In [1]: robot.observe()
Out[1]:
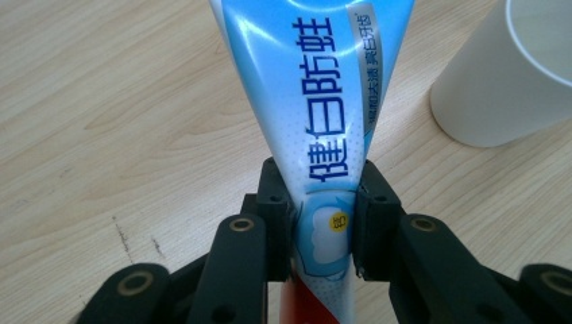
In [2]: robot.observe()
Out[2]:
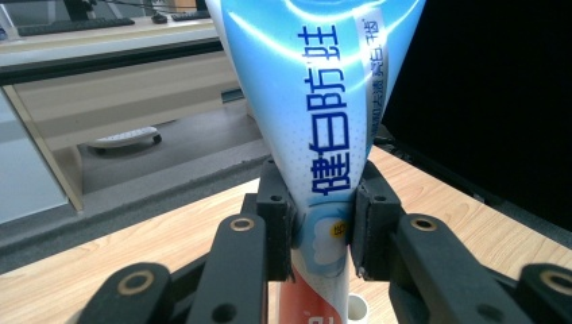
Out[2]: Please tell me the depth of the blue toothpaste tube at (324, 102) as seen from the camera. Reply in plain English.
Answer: Maybe 7.6cm.
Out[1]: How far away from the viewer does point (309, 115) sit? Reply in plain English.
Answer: It's 7.5cm away.
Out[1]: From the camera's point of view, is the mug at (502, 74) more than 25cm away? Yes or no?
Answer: No.
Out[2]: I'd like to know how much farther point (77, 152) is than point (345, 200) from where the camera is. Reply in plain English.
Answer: My estimate is 171.4cm.
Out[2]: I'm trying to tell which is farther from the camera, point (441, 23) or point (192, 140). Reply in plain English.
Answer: That's point (192, 140).
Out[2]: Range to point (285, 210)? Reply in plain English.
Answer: Its depth is about 7.9cm.
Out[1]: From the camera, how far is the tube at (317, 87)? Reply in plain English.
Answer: Roughly 7.4cm from the viewpoint.
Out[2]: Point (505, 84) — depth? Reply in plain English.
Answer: 103.5cm.
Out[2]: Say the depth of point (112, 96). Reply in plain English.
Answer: 128.3cm, roughly.
